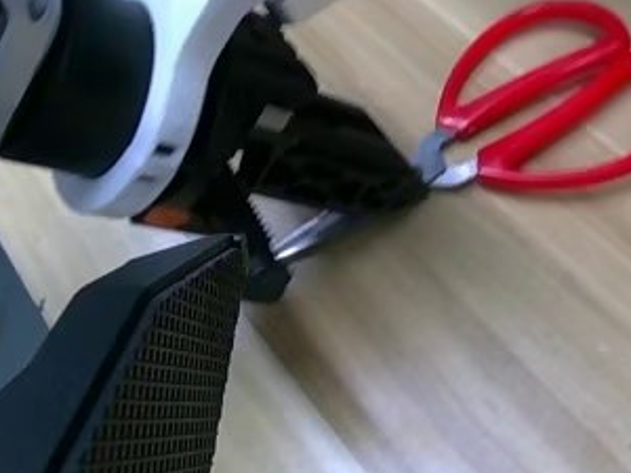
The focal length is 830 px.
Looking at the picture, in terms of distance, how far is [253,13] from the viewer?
22.3cm

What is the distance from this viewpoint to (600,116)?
0.965ft

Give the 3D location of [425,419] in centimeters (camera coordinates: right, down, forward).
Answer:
(3.4, 5.5, 25.1)

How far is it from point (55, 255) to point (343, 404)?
0.133 metres

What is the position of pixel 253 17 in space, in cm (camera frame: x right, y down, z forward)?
(-1.6, -5.8, 22.1)

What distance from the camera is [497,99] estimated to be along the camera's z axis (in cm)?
30.0

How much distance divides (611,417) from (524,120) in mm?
117

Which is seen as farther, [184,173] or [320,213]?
[320,213]

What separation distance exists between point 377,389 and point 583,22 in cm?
16.8

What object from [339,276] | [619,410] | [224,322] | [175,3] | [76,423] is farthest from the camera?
[339,276]

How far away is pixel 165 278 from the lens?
0.085 m

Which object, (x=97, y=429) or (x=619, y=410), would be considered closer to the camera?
(x=97, y=429)

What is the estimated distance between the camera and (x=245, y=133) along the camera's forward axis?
0.226 metres

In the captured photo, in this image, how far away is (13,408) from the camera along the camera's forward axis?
0.229 ft

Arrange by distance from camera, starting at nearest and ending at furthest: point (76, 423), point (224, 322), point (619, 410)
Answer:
point (76, 423), point (224, 322), point (619, 410)

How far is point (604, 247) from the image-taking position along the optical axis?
0.265 m

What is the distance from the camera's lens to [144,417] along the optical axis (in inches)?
2.97

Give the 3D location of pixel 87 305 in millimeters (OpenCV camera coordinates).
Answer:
(-21, 6, 82)

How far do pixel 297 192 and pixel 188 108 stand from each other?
6.4 cm

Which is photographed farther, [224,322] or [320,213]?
[320,213]

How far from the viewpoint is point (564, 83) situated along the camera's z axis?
303 mm

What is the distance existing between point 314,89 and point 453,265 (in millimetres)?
80

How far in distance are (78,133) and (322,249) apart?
0.110 metres
